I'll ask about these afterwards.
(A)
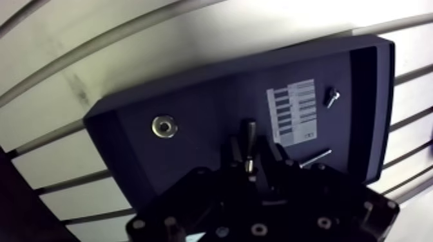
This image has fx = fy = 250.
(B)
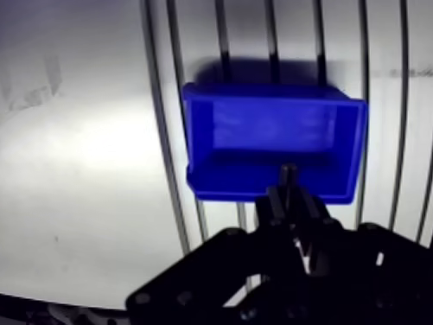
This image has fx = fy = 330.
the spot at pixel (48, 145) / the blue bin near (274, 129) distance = 273 millimeters
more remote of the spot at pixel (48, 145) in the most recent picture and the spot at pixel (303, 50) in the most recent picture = The spot at pixel (48, 145) in the most recent picture
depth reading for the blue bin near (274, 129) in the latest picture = 359 millimeters
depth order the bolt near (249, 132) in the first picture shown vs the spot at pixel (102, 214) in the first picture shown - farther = The spot at pixel (102, 214) in the first picture shown
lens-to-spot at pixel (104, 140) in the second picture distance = 368 millimeters
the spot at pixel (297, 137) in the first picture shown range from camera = 181 millimeters
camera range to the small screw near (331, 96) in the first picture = 161 millimeters
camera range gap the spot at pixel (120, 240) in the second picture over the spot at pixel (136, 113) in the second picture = 70 millimeters
